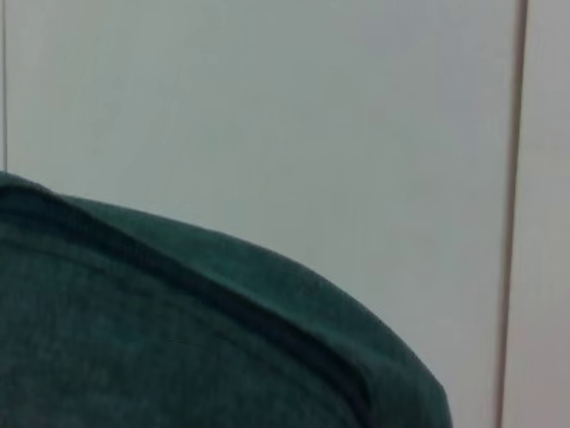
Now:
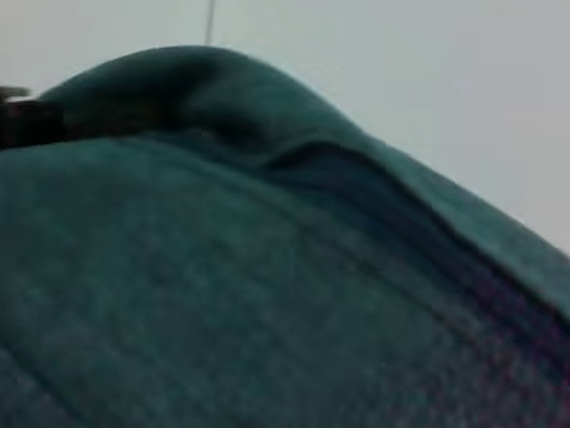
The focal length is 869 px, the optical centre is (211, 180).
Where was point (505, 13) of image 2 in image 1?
[254, 74]
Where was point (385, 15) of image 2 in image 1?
[156, 85]
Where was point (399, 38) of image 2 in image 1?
[171, 104]
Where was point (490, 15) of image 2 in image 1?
[241, 77]
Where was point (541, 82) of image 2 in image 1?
[291, 132]
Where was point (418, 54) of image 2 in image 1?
[188, 117]
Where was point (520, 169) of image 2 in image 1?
[285, 211]
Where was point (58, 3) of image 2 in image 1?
out of view
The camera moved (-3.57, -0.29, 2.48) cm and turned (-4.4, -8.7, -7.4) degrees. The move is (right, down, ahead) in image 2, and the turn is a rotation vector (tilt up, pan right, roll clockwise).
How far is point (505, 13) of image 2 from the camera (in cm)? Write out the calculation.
Same point in image 1: (254, 74)
Lens distortion: small
Without the rotation = (254, 74) rotated by (4.4, 8.7, 7.4) degrees = (408, 18)
Shift in x = 408 − 505 = -97 px
Pixels from centre = 408 − 211 = 197 px
Depth = (focal length × move right − pixels from centre × move ahead) / shift = (869 × (-3.57) − 197 × 2.48) / (-97) = (-3102.33 − 488.56) / (-97) = -3590.89 / (-97) = 37.0 cm
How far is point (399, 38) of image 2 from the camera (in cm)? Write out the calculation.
Same point in image 1: (171, 104)
Lens distortion: small
Without the rotation = (171, 104) rotated by (4.4, 8.7, 7.4) degrees = (318, 40)
Shift in x = 318 − 399 = -81 px
Pixels from centre = 318 − 211 = 107 px
Depth = (focal length × move right − pixels from centre × move ahead) / shift = (869 × (-3.57) − 107 × 2.48) / (-81) = (-3102.33 − 265.36) / (-81) = -3367.69 / (-81) = 41.6 cm
